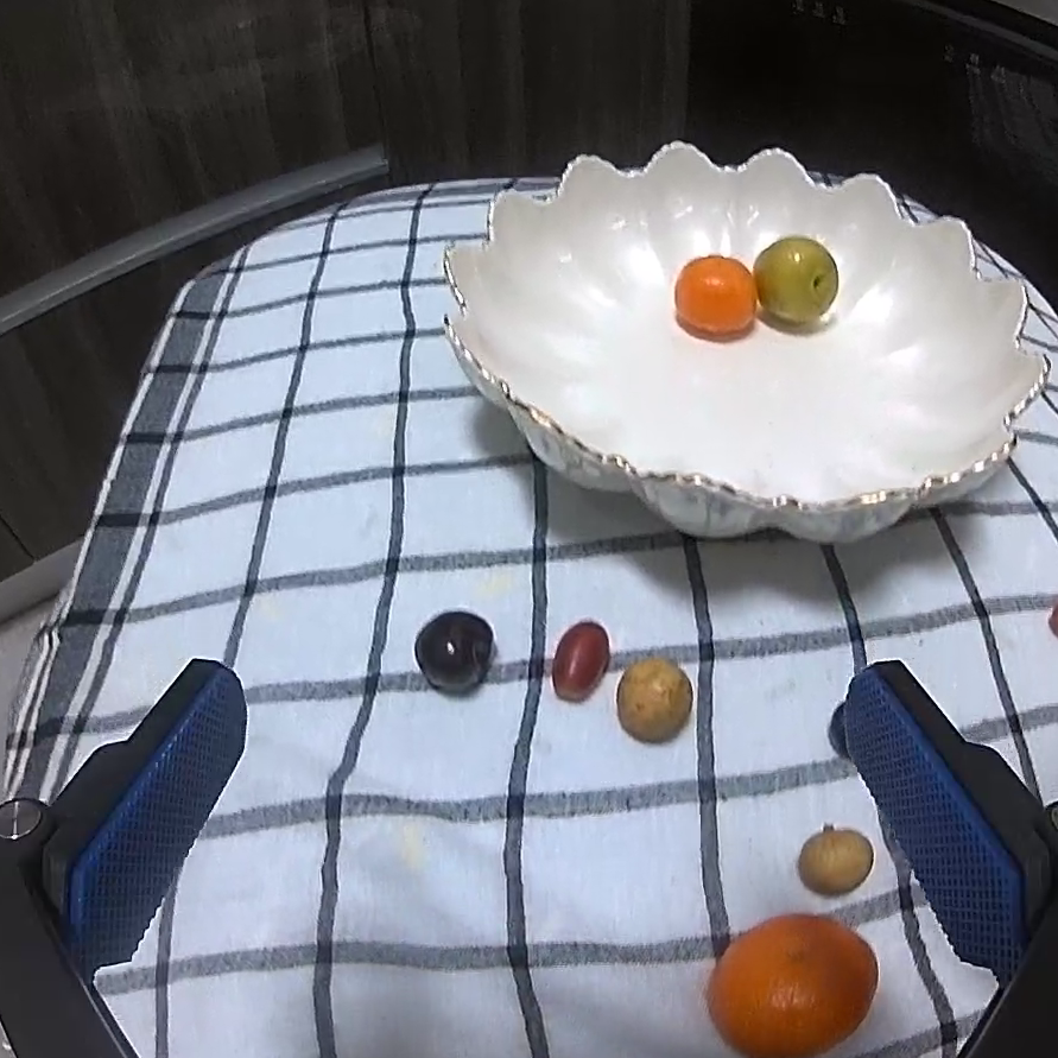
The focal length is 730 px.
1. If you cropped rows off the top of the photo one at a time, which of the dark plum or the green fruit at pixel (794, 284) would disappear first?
the green fruit
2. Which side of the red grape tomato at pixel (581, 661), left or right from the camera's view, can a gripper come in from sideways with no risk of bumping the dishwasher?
left
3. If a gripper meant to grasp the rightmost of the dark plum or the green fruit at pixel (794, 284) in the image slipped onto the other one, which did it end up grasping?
the dark plum
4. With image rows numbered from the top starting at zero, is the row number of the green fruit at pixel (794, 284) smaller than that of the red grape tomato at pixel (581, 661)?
yes
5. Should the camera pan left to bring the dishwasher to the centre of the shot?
no
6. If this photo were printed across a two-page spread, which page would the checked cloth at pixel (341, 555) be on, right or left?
left
